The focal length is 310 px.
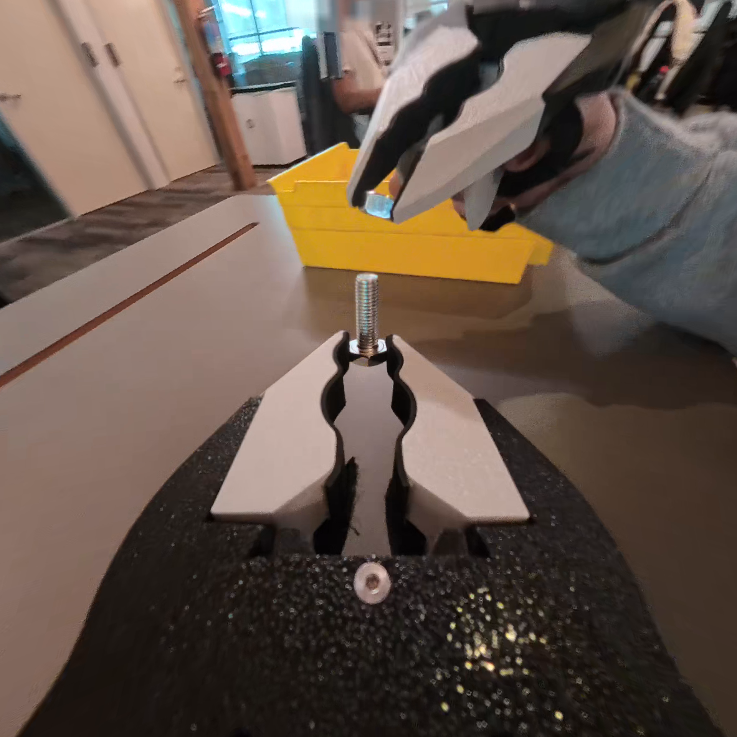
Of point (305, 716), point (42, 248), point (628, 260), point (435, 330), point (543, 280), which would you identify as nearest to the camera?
point (305, 716)

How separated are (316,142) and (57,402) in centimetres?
196.9

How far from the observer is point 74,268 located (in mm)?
2155

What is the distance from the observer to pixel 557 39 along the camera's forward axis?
0.120m

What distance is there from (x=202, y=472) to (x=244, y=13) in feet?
21.391

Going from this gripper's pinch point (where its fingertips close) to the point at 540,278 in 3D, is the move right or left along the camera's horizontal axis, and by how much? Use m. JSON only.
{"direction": "right", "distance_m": 0.189}

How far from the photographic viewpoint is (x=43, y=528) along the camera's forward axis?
0.185 m

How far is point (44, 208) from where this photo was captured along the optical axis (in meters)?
2.884

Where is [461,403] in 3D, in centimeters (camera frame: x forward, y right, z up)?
(9.3, 2.8, -1.1)

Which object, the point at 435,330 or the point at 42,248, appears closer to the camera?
the point at 435,330

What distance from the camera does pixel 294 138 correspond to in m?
3.956

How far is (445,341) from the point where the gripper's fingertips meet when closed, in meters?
0.144

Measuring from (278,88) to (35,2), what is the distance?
6.577 ft

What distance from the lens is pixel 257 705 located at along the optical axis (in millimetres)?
38

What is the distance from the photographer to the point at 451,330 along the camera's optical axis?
11.38 inches

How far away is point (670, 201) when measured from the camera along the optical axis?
19.2cm

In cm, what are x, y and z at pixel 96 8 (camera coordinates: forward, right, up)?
(289.5, -255.0, 337.3)

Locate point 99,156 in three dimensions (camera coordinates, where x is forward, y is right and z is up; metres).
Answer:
(3.155, -2.747, 2.168)

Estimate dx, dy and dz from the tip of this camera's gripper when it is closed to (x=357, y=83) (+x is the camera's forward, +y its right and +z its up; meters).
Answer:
(1.348, -0.051, 1.365)

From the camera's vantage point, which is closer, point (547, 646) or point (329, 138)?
point (547, 646)

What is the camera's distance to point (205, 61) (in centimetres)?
260.2

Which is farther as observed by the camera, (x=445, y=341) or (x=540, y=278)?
(x=540, y=278)

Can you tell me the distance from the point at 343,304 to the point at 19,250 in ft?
12.070

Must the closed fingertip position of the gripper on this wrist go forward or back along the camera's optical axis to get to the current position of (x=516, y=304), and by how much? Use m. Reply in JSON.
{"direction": "forward", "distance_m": 0.157}

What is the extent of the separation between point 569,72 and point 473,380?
0.175 meters

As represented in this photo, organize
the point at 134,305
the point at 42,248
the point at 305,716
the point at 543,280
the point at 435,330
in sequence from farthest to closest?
the point at 42,248, the point at 134,305, the point at 543,280, the point at 435,330, the point at 305,716

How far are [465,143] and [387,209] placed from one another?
0.110 feet
